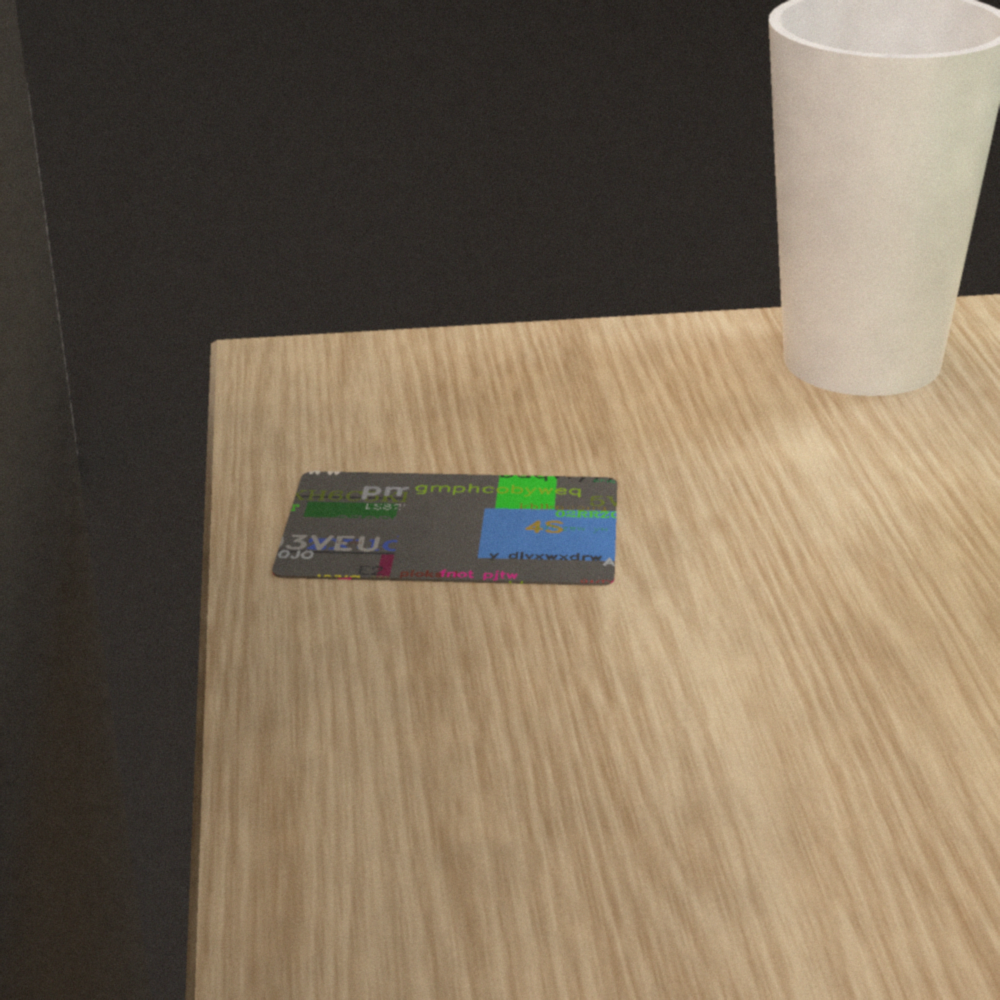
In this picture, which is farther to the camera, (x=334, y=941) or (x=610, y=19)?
(x=610, y=19)

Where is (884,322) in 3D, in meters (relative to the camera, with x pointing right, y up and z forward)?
(0.110, 0.051, 0.563)

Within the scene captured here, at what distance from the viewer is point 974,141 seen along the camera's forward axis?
0.539 metres

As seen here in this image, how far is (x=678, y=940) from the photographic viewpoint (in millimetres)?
378

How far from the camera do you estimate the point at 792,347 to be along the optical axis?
23.04 inches

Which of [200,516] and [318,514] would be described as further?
[200,516]

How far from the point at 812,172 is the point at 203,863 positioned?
265 mm

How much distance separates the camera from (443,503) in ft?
1.718

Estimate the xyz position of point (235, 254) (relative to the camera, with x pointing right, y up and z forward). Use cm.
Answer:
(-34.8, 32.3, 259.3)

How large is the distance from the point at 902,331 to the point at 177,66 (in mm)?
2897

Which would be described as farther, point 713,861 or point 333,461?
point 333,461

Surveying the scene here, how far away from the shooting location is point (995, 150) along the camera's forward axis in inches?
114.09

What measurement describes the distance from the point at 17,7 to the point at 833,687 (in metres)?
3.455

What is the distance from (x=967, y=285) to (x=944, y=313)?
1.969 m

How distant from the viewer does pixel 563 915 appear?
0.384 meters

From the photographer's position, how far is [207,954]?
0.376 m

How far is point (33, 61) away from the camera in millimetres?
3340
